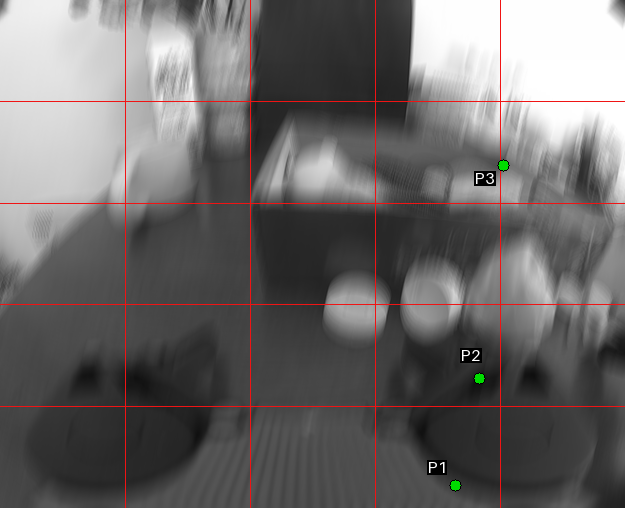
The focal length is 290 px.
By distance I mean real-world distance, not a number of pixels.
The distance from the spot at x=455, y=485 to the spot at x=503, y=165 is 45.1 cm.
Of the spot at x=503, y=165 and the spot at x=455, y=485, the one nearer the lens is the spot at x=455, y=485.
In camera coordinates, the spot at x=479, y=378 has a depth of 7.8 cm.
